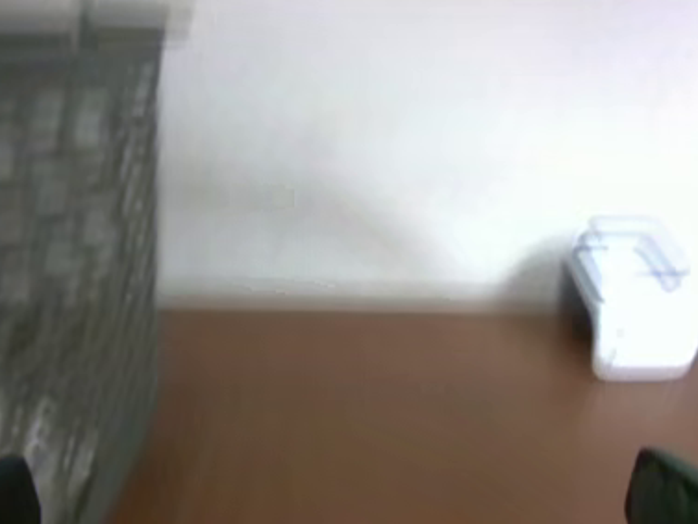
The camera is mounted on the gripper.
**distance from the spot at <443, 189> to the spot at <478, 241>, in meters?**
About 0.069m apart.

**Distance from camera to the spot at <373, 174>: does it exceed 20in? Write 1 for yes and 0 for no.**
1

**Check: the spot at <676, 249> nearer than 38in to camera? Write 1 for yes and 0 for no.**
1

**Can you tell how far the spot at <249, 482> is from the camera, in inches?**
The spot at <249, 482> sits about 14.9in away.

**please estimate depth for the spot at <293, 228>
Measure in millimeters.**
Somewhere near 635mm.

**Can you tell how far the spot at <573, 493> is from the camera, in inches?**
Around 14.7in.

